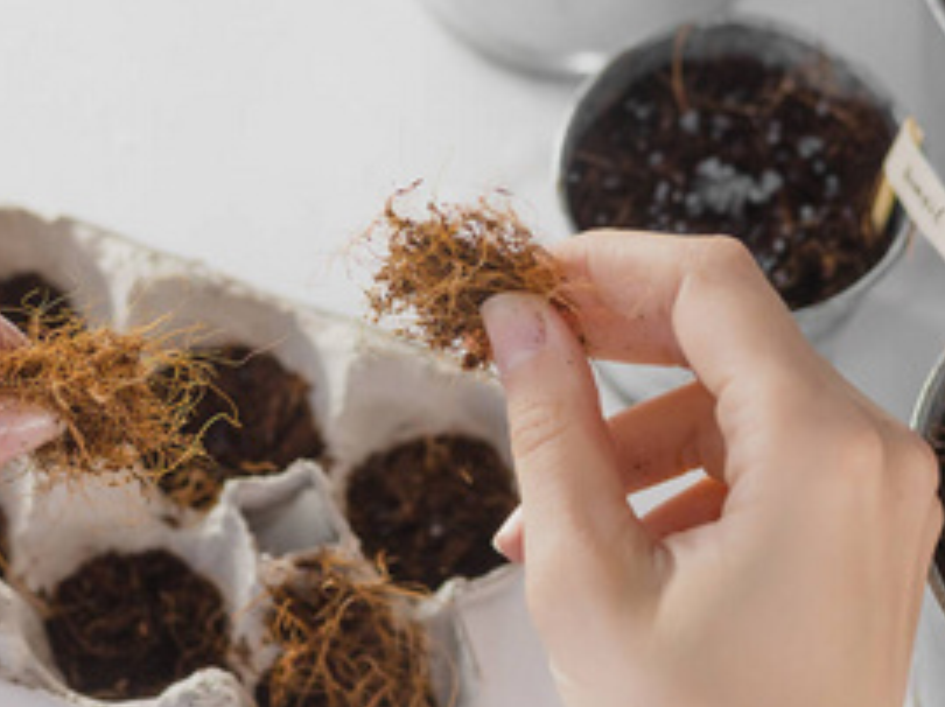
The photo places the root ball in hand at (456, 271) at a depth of fifty-four centimetres.
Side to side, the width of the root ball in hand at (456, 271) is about four centimetres.
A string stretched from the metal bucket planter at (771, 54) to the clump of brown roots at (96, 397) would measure twenty-one centimetres.
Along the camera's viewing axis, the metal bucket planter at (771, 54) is sixty-four centimetres out.
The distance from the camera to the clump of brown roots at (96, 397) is fifty-five centimetres.
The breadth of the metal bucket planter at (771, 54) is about nine centimetres.
